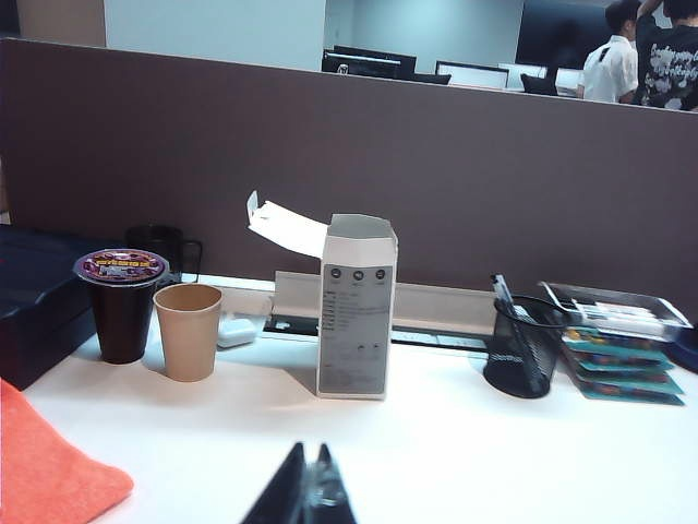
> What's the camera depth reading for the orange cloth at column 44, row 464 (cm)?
41.4 cm
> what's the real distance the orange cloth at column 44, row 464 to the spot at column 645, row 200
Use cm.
80.2 cm
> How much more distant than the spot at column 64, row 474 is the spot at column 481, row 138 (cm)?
30.5 cm
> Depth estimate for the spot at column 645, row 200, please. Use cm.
73.6 cm
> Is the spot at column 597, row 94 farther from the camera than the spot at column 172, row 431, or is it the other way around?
the spot at column 597, row 94
